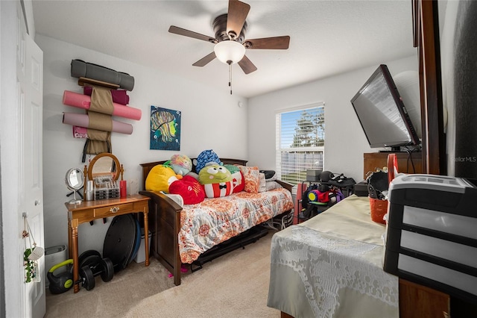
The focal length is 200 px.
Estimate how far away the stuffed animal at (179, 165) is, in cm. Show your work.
Endpoints: (169, 164), (192, 164)
Physical span ≈ 32.9 cm
Apparent span = 192 - 169 = 23 px
Distance from the camera = focal length · physical span / apparent span = 200 · 32.9 / 23 = 286.1 cm
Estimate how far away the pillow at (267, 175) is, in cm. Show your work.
Endpoints: (259, 172), (275, 172)
Physical span ≈ 28.9 cm
Apparent span = 275 - 259 = 16 px
Distance from the camera = focal length · physical span / apparent span = 200 · 28.9 / 16 = 361.2 cm
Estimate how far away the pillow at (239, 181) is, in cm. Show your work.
Endpoints: (237, 166), (238, 192)
Physical span ≈ 41.2 cm
Apparent span = √((238 - 237)² + (192 - 166)²) = 26 px
Distance from the camera = focal length · physical span / apparent span = 200 · 41.2 / 26 = 316.9 cm
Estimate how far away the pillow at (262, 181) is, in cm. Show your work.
Endpoints: (263, 172), (262, 192)
Physical span ≈ 31.3 cm
Apparent span = √((263 - 262)² + (192 - 172)²) = 20 px
Distance from the camera = focal length · physical span / apparent span = 200 · 31.3 / 20 = 313.0 cm
